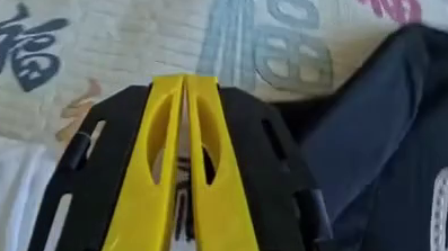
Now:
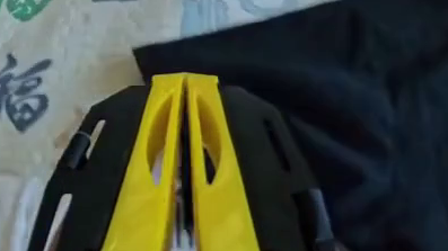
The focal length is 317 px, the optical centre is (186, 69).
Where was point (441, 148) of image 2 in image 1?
[420, 185]
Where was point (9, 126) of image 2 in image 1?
[13, 82]
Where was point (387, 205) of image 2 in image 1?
[366, 222]
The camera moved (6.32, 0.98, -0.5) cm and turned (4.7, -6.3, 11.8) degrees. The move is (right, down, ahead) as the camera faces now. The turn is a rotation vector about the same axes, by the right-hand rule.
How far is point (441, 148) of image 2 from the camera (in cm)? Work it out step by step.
Same point in image 1: (420, 185)
Lens distortion: too large to triangulate
Estimated depth: about 28.7 cm
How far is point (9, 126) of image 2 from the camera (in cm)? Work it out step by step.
Same point in image 1: (13, 82)
Lens distortion: too large to triangulate
Estimated depth: about 33.5 cm
